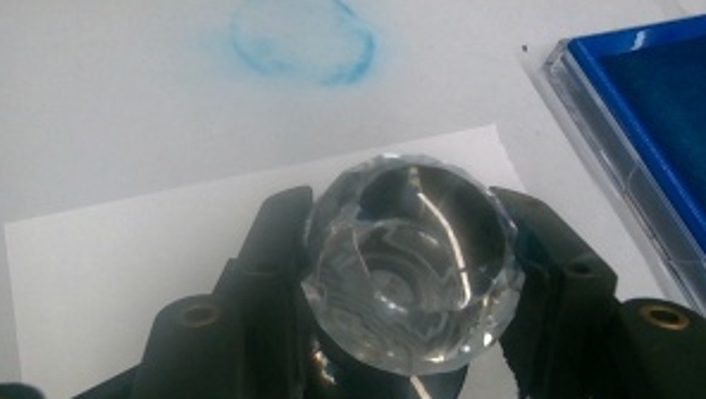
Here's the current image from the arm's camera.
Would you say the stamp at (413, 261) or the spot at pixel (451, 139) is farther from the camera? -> The spot at pixel (451, 139).
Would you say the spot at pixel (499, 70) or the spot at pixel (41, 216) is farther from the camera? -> The spot at pixel (499, 70).
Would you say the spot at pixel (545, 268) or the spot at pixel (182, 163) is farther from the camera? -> The spot at pixel (182, 163).
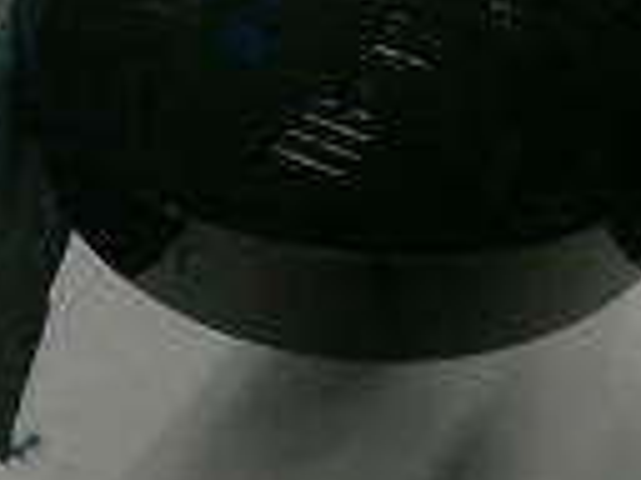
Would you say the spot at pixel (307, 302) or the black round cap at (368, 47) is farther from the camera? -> The black round cap at (368, 47).
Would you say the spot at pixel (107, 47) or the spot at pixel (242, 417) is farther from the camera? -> The spot at pixel (242, 417).
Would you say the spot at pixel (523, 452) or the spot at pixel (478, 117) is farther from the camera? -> The spot at pixel (523, 452).
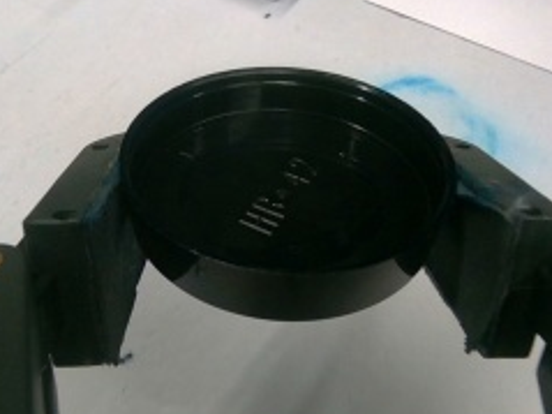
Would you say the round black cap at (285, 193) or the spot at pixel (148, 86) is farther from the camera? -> The spot at pixel (148, 86).
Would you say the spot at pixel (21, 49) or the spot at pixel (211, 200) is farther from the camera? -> The spot at pixel (21, 49).
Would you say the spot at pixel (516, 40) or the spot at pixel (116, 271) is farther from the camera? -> The spot at pixel (516, 40).
